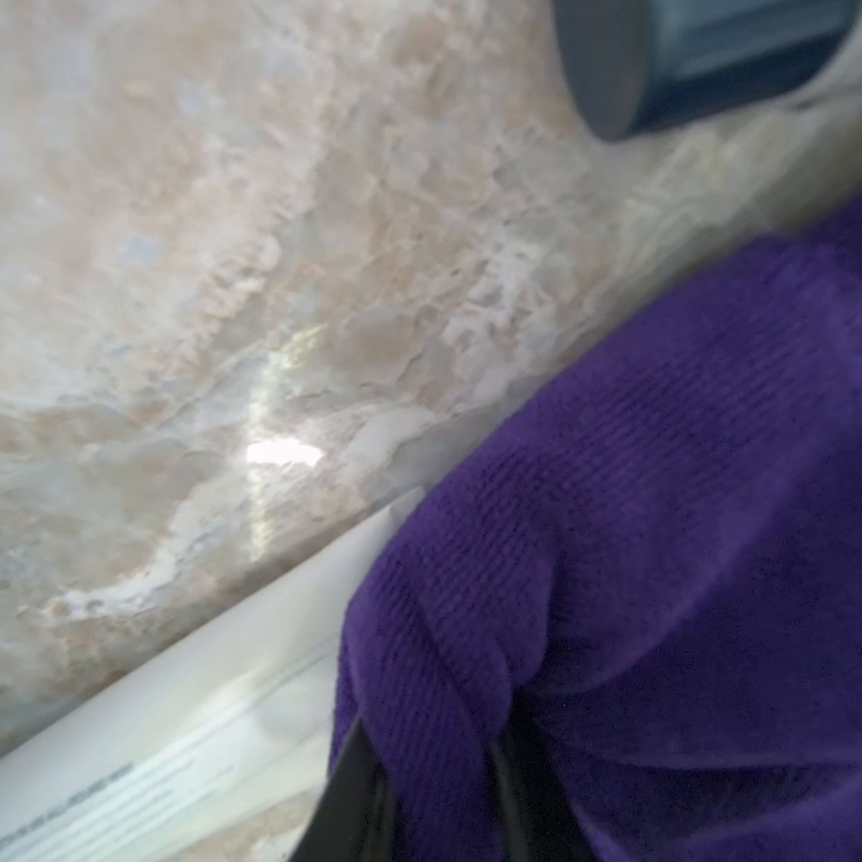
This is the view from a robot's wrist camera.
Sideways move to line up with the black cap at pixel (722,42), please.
right: 0.023 metres
